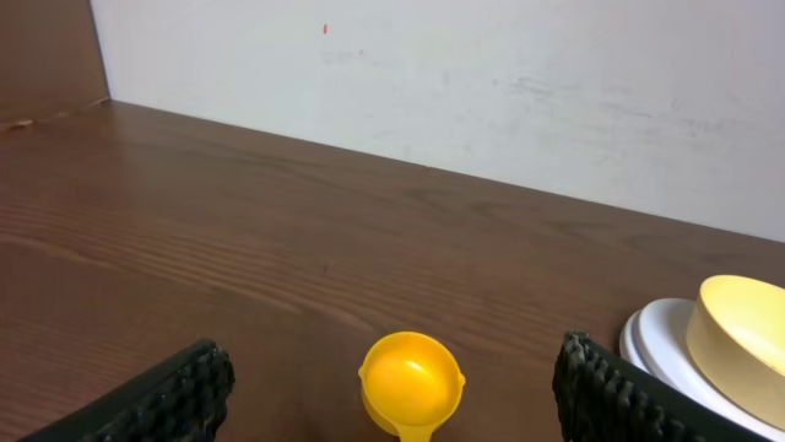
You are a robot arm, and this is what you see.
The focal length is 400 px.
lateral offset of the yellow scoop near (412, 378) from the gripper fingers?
right: 1.2 centimetres
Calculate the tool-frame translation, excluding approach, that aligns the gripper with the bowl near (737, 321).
right: 27.1 centimetres, down: 13.6 centimetres
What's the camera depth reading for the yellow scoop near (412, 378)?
27.2 centimetres
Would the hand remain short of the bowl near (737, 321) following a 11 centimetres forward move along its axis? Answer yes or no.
yes
